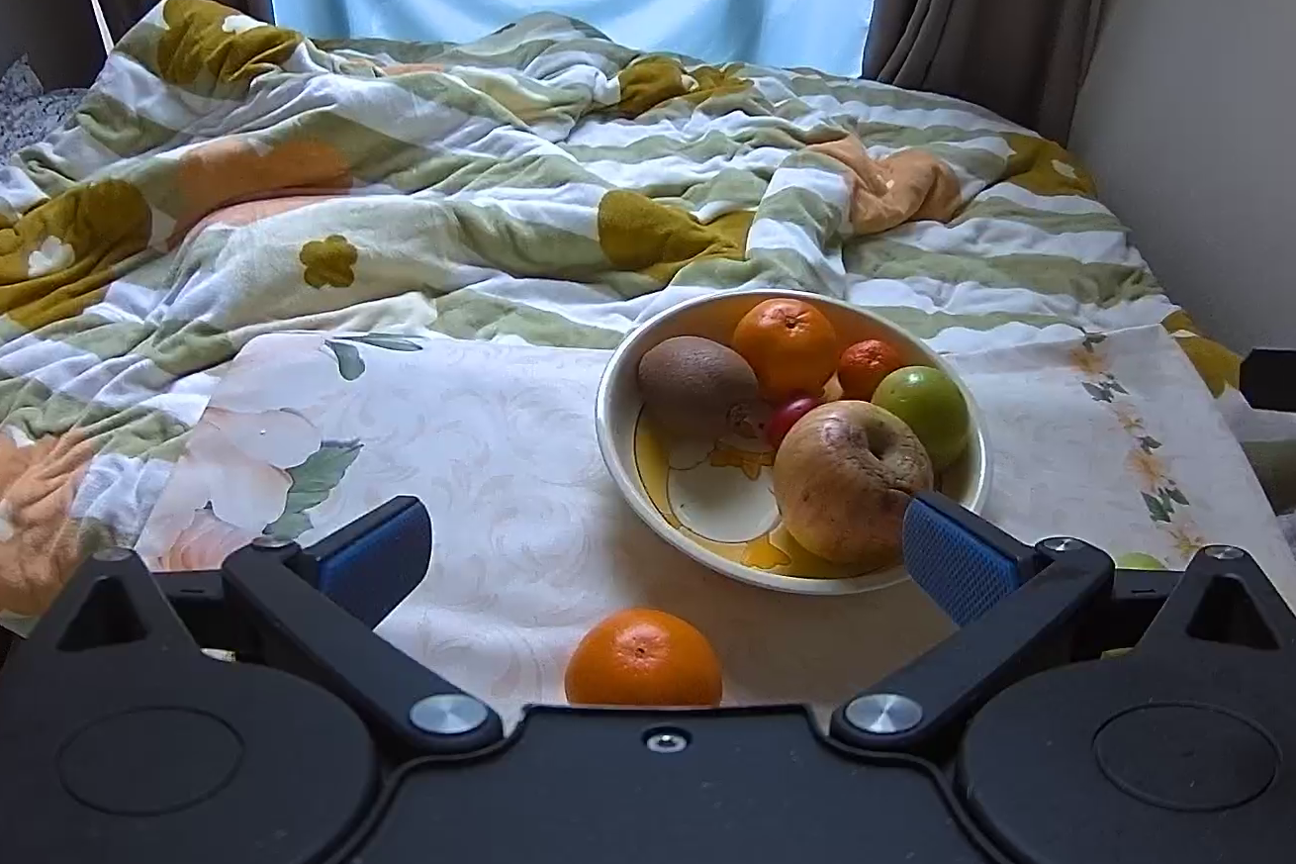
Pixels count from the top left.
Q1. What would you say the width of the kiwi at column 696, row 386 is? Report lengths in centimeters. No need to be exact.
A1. Approximately 6 cm.

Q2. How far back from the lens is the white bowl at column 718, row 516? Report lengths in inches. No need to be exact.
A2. Approximately 13 in.

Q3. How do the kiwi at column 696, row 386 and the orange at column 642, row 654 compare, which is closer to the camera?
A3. The orange.

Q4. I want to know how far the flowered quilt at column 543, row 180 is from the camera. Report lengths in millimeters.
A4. Approximately 843 mm.

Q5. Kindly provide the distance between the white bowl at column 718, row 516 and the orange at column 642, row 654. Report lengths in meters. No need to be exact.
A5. Approximately 0.10 m.

